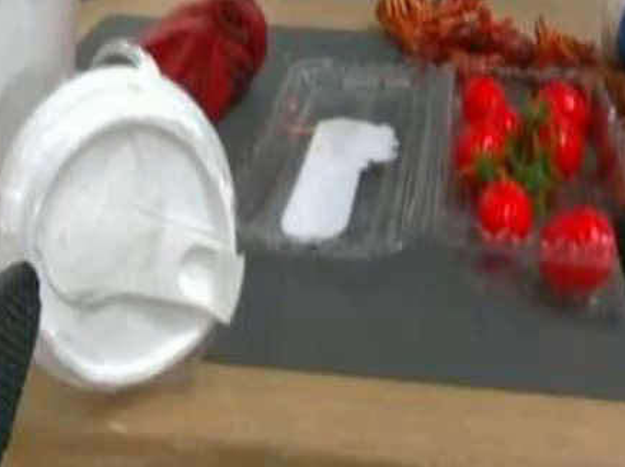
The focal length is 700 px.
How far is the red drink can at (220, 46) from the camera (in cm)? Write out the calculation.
Physical span ≈ 6.4 cm
Endpoints: (179, 6), (252, 77)
Span in pixels = √((252 - 179)² + (77 - 6)²) = 102 px
Depth = focal length × physical span / span in pixels = 700 × 6.4 / 102 = 43.9 cm
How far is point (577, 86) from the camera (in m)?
0.45
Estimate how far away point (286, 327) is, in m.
0.29
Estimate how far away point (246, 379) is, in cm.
26.9
